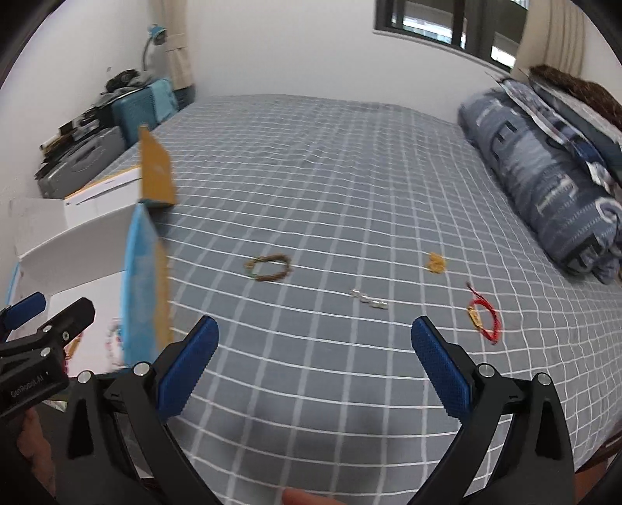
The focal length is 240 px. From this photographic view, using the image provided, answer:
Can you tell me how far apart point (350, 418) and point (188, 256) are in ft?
1.093

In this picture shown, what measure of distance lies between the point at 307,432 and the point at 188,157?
2.531ft

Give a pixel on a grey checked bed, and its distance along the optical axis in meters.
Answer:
(330, 174), 0.574 meters

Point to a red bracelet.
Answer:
[483,316]

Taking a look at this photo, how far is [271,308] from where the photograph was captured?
30.1 cm

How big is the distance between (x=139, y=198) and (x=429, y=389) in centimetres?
44.9

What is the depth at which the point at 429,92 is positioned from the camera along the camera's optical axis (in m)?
0.833

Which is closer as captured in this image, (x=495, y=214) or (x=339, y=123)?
(x=495, y=214)

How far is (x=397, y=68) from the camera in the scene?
2.602 ft

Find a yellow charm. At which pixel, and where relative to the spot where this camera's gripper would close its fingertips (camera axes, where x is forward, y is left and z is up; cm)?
(436,262), offset (24.0, -19.9, 2.0)

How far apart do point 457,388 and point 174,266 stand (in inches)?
15.36

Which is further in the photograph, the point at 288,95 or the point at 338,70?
the point at 288,95

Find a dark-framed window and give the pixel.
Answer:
[439, 27]

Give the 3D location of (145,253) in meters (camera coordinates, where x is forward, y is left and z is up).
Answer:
(0.246, 0.218, 0.000)

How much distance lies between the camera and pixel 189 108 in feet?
3.103

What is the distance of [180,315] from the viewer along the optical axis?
282 millimetres

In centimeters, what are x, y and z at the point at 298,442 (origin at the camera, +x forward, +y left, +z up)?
(18.8, 2.0, -19.4)

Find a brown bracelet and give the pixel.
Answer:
(269, 267)

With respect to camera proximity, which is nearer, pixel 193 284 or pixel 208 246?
pixel 193 284

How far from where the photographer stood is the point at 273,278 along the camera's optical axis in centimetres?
33.2

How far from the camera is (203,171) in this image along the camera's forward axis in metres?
0.571

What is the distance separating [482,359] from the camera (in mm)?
250
